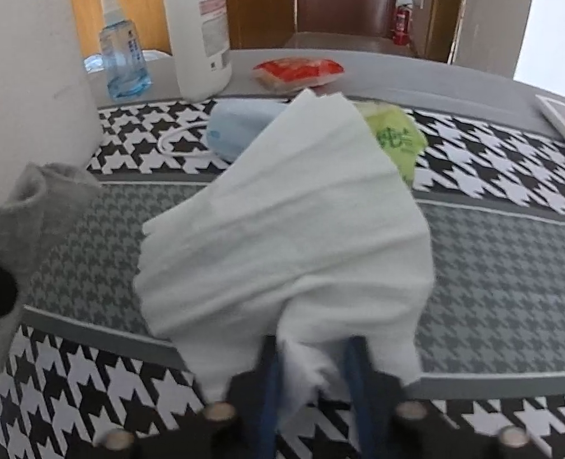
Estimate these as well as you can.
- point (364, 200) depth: 11.5 cm
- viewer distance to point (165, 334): 12.5 cm
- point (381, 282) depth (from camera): 11.0 cm
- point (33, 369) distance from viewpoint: 12.3 cm
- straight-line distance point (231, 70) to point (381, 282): 29.4 cm
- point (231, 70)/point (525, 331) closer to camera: point (525, 331)
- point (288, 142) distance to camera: 12.9 cm
